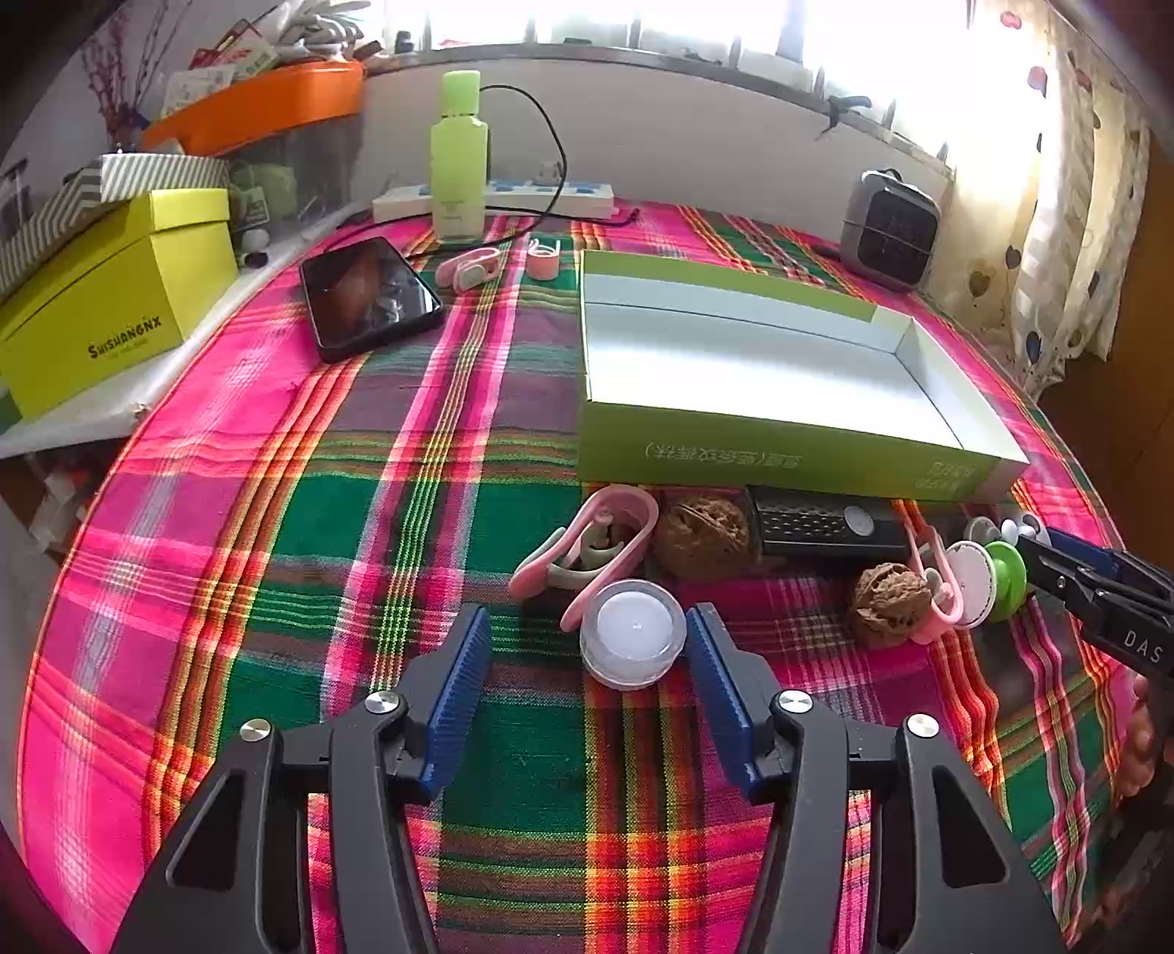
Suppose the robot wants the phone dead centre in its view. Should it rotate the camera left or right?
left

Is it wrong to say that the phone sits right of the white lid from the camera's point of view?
yes

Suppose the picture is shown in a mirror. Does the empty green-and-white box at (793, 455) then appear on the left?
yes

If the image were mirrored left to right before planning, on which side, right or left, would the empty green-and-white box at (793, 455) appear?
left

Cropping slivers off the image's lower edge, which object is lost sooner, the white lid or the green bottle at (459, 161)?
the white lid

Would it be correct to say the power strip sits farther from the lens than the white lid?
yes

